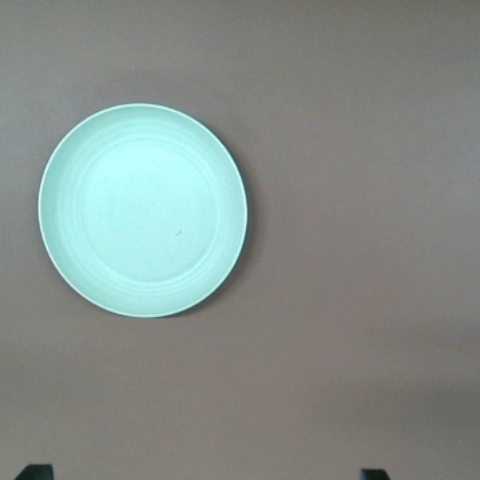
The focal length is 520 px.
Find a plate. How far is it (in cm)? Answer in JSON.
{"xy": [142, 206], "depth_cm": 57.1}
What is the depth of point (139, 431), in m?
0.617
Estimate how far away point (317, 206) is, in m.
0.561
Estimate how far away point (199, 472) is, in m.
0.620
